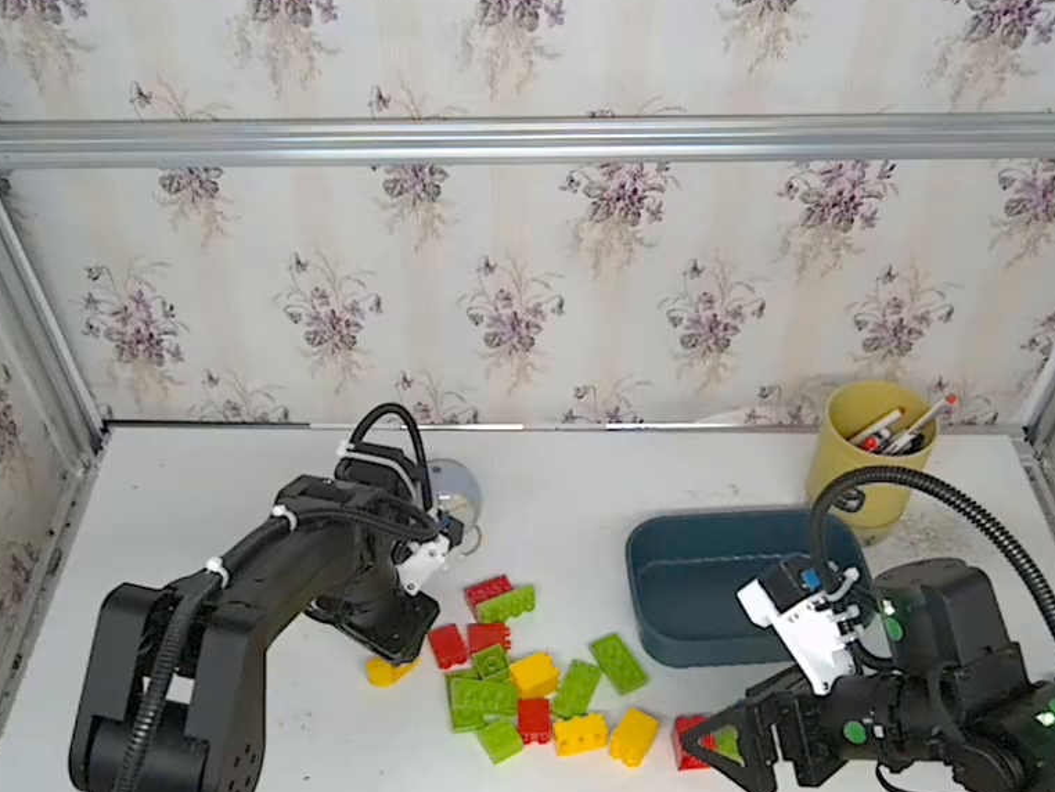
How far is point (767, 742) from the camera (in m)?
0.670
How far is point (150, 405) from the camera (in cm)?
124.6
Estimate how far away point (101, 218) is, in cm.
110.0
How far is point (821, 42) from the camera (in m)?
0.964
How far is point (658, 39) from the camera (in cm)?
96.7
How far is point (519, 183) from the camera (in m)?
1.079
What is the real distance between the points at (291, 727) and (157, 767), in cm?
42.5
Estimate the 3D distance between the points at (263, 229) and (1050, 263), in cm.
87.3
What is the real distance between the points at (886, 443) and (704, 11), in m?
0.468
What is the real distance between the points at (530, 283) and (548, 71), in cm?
24.2
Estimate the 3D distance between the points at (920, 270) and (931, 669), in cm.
68.6
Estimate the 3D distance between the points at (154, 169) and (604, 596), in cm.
64.9
